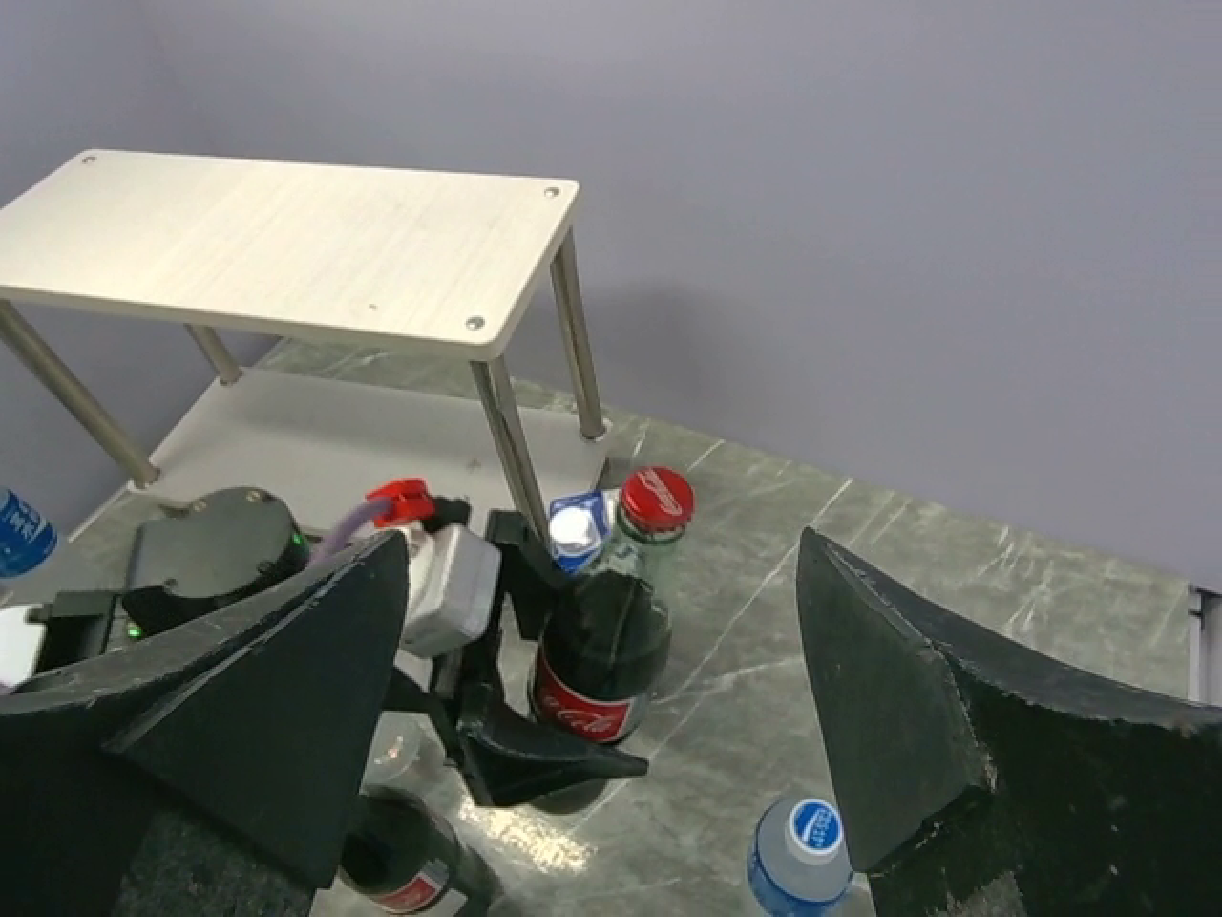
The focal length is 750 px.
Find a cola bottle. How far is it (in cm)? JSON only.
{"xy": [604, 644], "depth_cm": 32.8}
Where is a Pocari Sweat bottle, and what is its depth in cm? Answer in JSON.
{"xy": [799, 874], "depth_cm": 42.7}
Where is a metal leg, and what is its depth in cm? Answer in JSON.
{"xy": [128, 463], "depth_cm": 78.5}
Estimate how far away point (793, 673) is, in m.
0.686
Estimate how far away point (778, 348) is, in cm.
74.6
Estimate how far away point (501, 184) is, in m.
0.605
